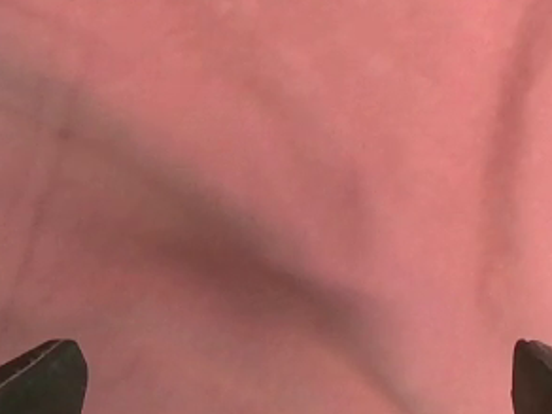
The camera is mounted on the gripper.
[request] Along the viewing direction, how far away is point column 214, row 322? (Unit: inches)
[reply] 7.7
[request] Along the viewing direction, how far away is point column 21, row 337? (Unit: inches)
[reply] 7.3
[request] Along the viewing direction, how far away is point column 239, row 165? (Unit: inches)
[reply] 7.4
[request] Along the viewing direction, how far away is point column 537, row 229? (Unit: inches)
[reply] 8.3
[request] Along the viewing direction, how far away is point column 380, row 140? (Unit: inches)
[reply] 7.7
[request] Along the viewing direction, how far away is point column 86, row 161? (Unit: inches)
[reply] 7.1
